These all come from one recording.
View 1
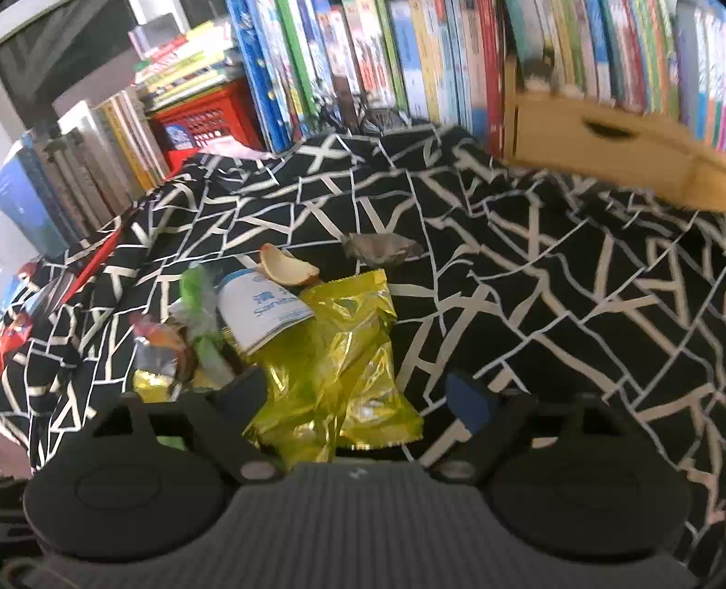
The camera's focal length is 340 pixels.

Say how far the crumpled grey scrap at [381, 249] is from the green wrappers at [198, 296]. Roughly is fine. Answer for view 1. 17 cm
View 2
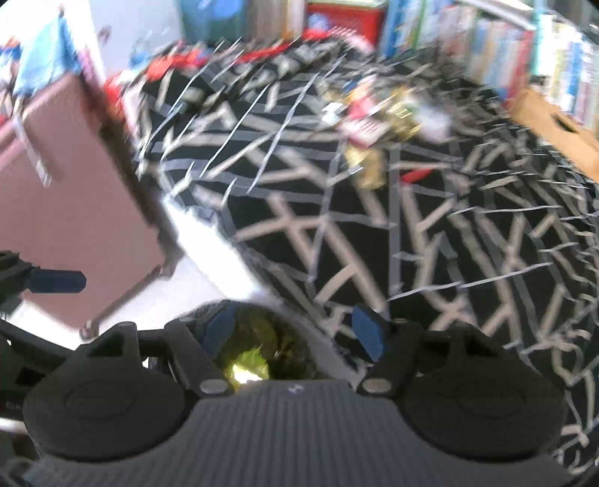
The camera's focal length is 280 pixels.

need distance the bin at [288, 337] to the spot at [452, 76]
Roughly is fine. 65 cm
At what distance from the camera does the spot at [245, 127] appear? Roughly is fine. 36 cm
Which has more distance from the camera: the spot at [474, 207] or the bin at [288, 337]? the bin at [288, 337]
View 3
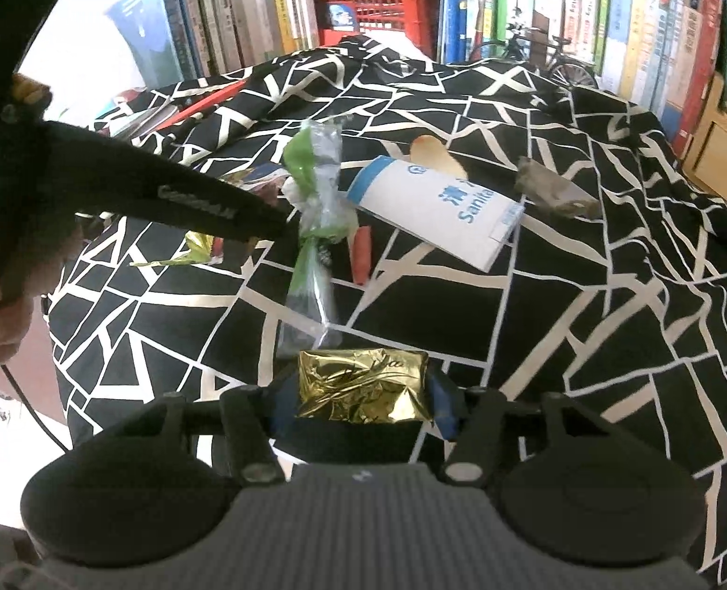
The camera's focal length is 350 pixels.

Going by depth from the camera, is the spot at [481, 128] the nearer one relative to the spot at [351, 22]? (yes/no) yes
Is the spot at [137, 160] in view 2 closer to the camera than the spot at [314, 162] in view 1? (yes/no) yes
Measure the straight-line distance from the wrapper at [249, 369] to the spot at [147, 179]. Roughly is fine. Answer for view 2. 43 cm
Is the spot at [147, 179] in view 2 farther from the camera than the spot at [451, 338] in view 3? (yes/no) yes
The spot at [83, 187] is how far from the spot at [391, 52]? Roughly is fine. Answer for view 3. 45 cm
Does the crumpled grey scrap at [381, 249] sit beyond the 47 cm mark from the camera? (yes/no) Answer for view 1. no
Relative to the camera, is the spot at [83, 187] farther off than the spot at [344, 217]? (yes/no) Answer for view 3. no
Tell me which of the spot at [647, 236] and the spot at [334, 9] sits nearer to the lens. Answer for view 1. the spot at [647, 236]
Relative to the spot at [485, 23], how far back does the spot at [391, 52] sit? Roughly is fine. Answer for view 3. 6 cm
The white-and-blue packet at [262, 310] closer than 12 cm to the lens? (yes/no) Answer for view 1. no
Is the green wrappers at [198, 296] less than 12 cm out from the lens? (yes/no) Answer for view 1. no
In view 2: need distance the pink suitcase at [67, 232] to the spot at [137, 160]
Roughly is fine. 44 cm
